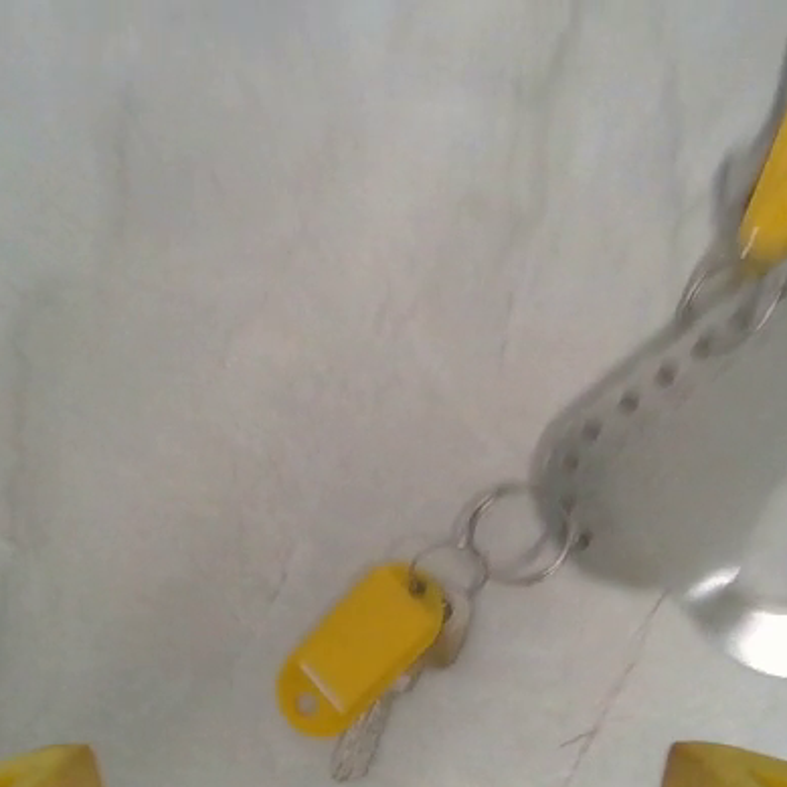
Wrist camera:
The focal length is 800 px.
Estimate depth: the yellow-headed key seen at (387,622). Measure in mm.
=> 185
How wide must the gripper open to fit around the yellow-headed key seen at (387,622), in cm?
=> 2
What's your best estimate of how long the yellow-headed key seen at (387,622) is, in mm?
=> 48
